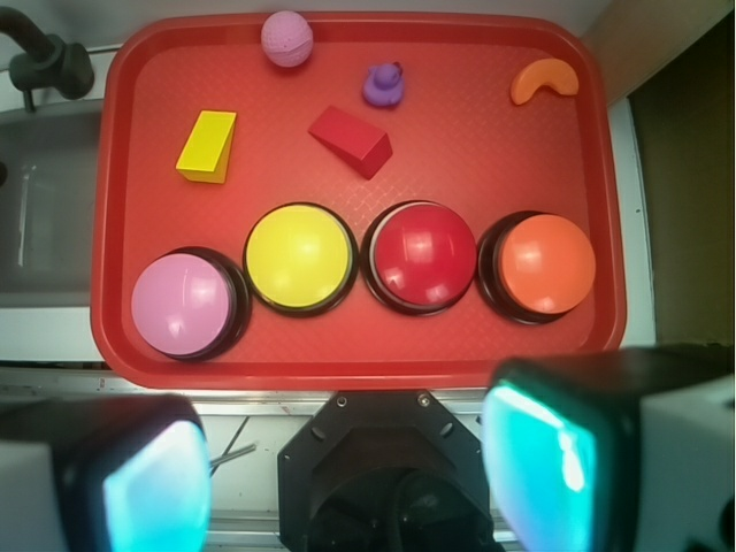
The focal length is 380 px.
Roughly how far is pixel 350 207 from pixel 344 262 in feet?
0.181

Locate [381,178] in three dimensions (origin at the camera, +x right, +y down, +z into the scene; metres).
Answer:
(0.025, -0.080, 0.294)

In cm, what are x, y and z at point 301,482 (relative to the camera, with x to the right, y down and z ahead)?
(-3.2, 13.4, 24.8)

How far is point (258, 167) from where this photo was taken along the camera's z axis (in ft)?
0.964

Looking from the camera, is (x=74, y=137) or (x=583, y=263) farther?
(x=74, y=137)

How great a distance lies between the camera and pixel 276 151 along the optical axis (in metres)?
0.295

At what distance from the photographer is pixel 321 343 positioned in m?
0.281

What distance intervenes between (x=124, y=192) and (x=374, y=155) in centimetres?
19.7

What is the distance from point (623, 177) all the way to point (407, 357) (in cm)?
24.7

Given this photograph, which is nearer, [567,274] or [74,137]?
[567,274]

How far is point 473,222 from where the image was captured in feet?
0.961

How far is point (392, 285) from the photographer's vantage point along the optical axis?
261mm

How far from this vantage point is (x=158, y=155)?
0.295m

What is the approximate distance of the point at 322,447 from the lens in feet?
0.826

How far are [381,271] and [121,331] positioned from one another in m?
0.201

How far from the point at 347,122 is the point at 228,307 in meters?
0.163

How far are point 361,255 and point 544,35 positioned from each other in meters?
0.244

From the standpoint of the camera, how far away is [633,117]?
0.319 metres

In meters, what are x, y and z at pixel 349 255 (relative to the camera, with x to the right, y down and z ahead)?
(0.000, -0.018, 0.261)

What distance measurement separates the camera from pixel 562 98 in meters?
0.306
